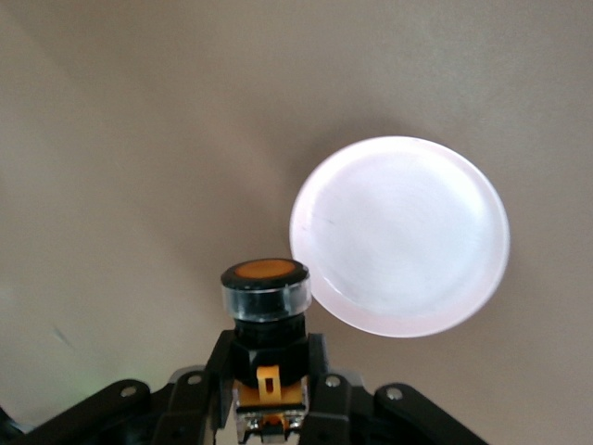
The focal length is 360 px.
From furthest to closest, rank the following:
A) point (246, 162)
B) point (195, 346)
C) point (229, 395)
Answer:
point (195, 346) → point (246, 162) → point (229, 395)

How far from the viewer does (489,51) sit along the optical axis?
0.270 metres

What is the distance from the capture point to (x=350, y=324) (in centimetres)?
34.8

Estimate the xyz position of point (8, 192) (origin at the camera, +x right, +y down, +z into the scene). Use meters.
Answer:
(-0.388, -0.042, 0.475)

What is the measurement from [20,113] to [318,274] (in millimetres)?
408

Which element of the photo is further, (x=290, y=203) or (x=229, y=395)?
(x=290, y=203)

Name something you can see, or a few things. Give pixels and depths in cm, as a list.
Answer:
- plate [400,236]: 32.6 cm
- orange cap [266,274]: 14.1 cm

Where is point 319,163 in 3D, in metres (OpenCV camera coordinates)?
(0.019, -0.056, 0.335)

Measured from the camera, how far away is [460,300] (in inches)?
12.47

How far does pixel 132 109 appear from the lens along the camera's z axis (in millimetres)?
381

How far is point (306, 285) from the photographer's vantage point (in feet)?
0.465

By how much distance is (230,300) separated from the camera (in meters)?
0.137

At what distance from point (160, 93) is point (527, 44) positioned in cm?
32.7

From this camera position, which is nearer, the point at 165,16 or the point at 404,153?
the point at 404,153

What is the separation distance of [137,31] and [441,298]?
0.393 metres

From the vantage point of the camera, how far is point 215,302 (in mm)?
416

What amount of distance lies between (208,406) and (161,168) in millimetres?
329

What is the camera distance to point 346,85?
309 millimetres
